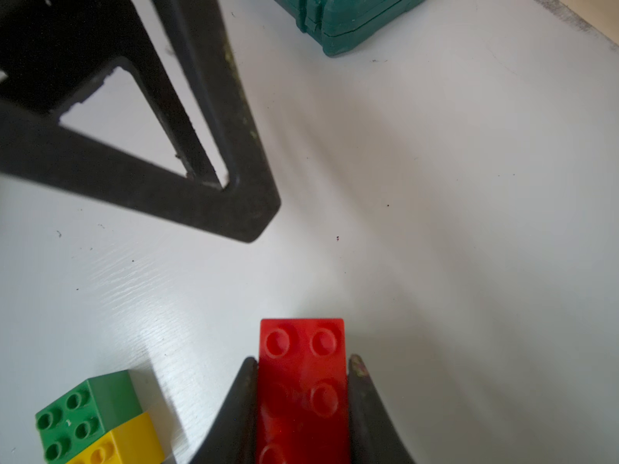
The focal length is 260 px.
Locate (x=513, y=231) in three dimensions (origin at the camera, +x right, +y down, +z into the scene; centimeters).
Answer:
(18.4, -0.1, 24.4)

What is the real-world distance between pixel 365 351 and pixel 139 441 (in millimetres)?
160

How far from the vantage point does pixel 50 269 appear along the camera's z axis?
0.205m

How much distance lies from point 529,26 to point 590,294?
0.314 meters

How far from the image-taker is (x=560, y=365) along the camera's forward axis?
210 mm

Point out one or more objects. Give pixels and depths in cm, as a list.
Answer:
- red oblong brick (302, 385): 8.4 cm

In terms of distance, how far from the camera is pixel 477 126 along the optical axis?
0.280 m

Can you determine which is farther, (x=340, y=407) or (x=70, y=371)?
(x=70, y=371)

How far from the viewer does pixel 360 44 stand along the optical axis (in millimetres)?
309

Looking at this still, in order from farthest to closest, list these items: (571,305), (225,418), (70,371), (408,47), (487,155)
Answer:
(408,47)
(487,155)
(571,305)
(70,371)
(225,418)

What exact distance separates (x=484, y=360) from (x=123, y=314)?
0.283m

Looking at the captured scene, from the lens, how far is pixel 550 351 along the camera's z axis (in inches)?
8.39

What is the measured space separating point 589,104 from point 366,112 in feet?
0.826

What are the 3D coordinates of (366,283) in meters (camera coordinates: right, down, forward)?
(0.047, 0.039, 0.220)

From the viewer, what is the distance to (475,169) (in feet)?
0.863

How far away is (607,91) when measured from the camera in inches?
12.18

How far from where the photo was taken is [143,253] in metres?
0.214

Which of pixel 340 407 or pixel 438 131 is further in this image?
pixel 438 131
